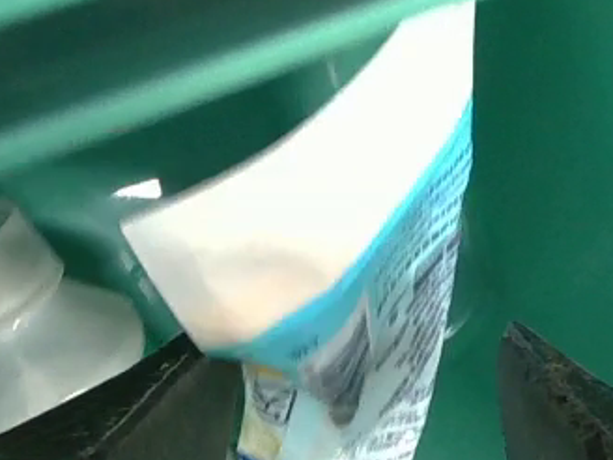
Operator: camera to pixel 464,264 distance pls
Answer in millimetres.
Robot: 244 mm
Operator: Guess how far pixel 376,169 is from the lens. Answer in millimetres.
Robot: 106 mm
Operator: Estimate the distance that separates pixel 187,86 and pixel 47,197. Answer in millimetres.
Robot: 132 mm
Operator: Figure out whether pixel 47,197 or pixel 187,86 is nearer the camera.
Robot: pixel 187,86
